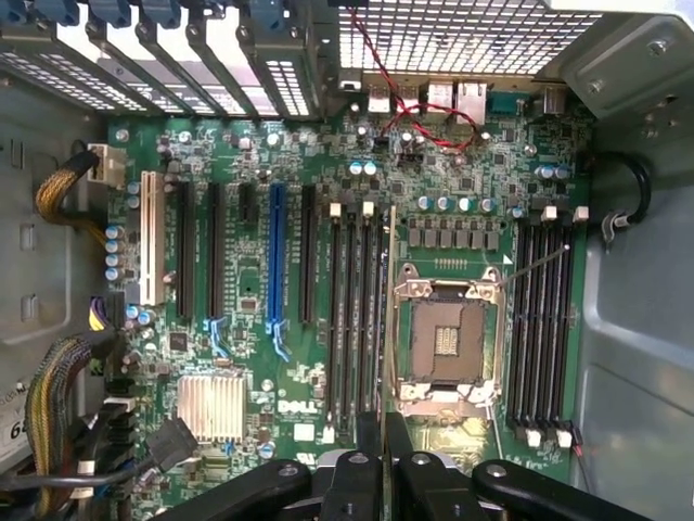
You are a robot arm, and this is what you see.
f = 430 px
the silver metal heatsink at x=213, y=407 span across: 4.4 cm
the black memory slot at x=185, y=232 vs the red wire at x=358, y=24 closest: the red wire
